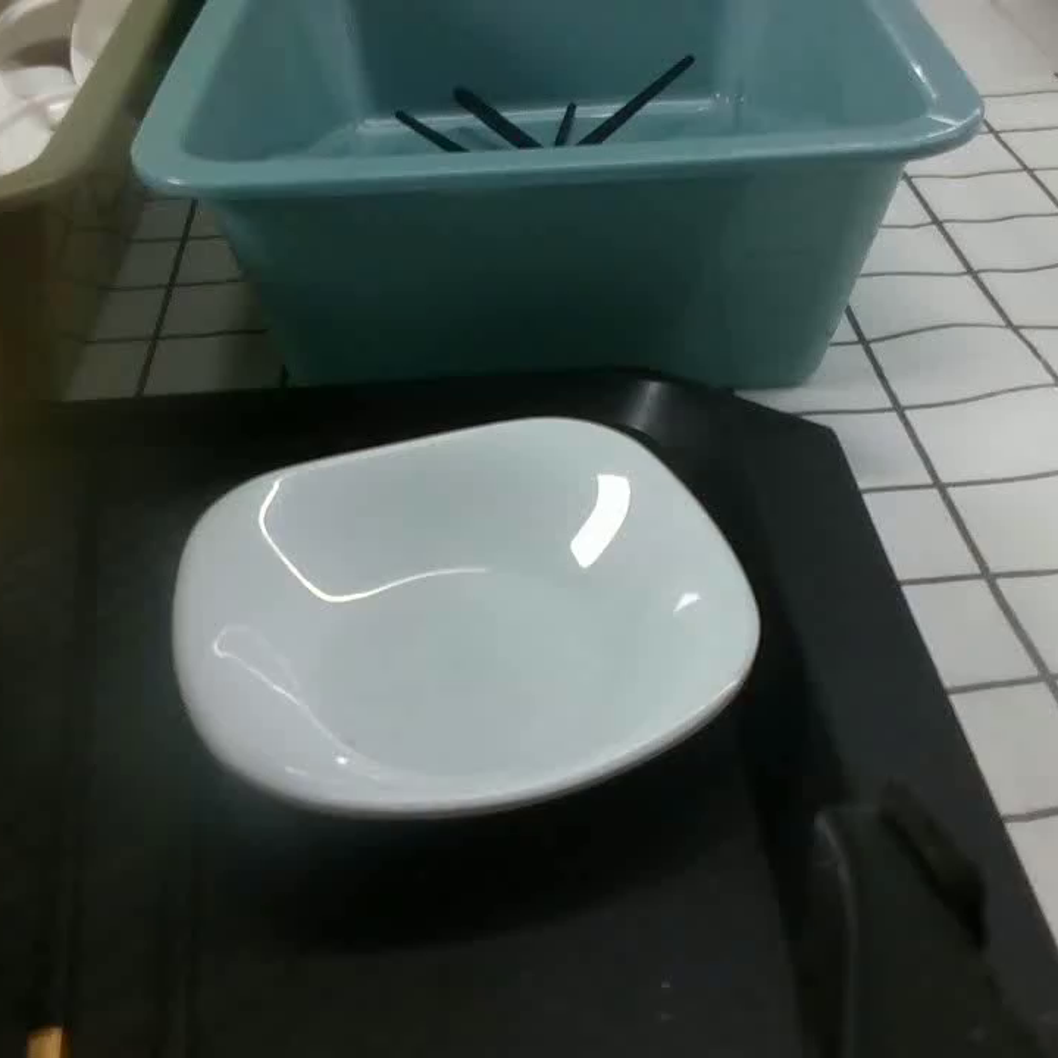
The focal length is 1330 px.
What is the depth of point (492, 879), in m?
0.276
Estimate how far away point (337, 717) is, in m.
0.304
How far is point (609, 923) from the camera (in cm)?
26.5
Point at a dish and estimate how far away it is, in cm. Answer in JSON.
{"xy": [459, 617], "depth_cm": 33.2}
